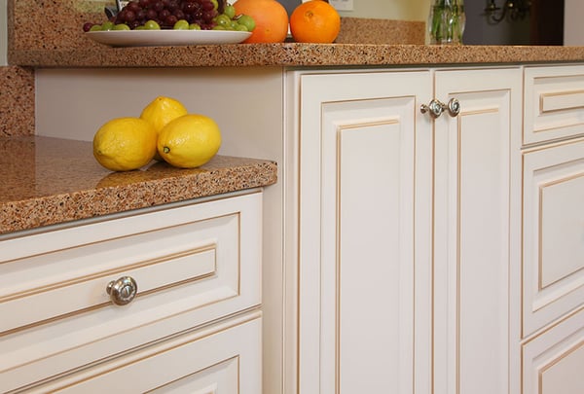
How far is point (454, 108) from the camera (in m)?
1.284
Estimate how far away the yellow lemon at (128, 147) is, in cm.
102.3
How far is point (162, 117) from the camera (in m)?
1.105
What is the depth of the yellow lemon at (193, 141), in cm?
103.5
